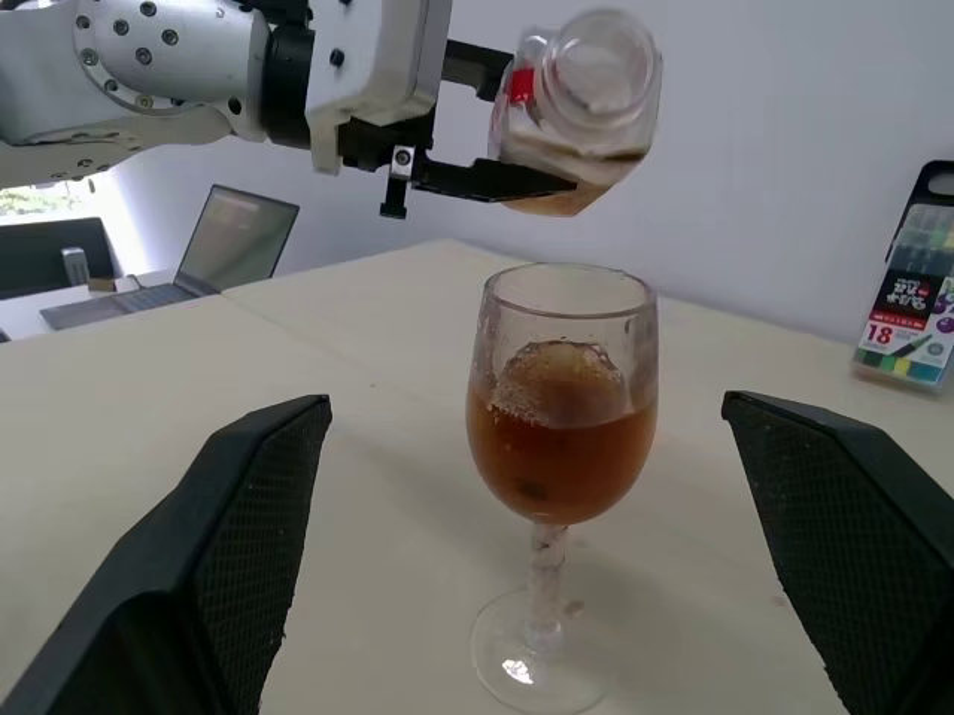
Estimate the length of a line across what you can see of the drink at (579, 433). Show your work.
Real size ≈ 6.5 cm
Endpoints: (468, 433), (653, 433)
Apparent size = 653 − 468 = 185 px
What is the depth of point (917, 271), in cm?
51.4
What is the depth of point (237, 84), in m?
0.229
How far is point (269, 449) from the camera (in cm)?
7.6
